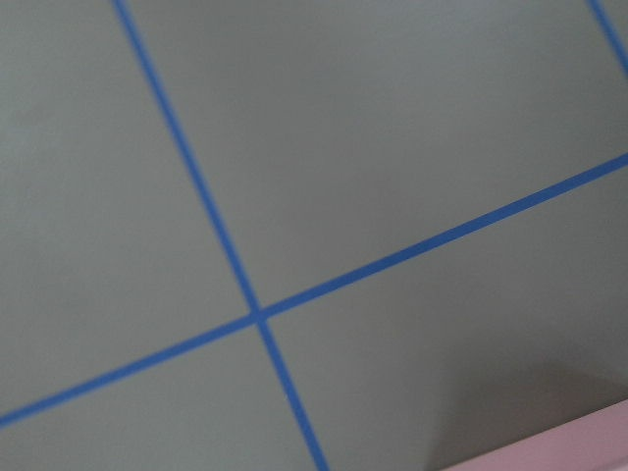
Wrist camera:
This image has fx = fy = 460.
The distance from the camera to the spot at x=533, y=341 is 39.5 centimetres.
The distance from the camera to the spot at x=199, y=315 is 40.2 centimetres.
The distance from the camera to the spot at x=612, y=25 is 40.7 centimetres.
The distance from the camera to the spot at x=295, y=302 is 40.1 centimetres.
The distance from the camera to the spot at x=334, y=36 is 41.3 centimetres.
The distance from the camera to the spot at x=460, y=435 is 39.2 centimetres.
